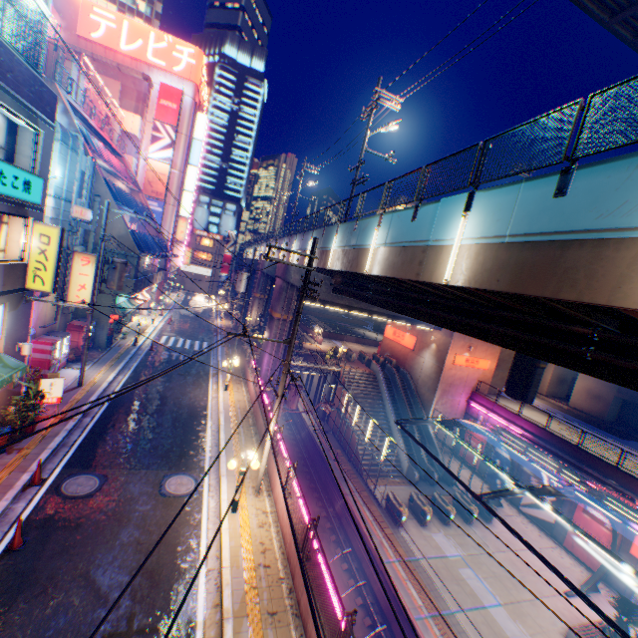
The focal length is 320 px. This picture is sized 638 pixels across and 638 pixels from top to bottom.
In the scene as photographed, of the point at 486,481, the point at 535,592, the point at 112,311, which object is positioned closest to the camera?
the point at 535,592

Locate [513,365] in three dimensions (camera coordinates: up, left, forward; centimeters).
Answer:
(-571, -2402, 3931)

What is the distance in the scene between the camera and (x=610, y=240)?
5359mm

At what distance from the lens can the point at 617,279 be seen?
17.0 feet

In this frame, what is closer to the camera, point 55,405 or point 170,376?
point 55,405

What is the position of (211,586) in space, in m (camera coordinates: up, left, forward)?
(-7.35, 2.94, 8.77)

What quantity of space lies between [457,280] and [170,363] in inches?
877

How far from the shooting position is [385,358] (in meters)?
40.2

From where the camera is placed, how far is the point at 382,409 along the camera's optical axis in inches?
1233

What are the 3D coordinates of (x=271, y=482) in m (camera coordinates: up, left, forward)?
(-6.67, 1.93, 12.98)

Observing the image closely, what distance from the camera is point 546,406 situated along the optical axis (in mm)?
40188

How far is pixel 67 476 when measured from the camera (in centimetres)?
1138

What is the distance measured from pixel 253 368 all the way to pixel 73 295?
1187 centimetres

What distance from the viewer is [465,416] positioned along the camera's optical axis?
109 ft

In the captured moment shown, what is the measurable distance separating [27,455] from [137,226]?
3088cm

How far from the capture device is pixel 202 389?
834 inches

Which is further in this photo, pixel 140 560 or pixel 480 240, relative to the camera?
pixel 140 560

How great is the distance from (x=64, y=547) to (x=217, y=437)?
742cm

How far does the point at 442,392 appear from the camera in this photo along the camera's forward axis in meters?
32.0

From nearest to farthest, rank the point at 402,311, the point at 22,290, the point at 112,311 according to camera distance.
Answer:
the point at 22,290 → the point at 402,311 → the point at 112,311

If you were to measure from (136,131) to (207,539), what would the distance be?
143 ft

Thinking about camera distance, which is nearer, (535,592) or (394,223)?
(394,223)

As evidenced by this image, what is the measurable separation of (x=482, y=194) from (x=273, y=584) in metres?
12.1
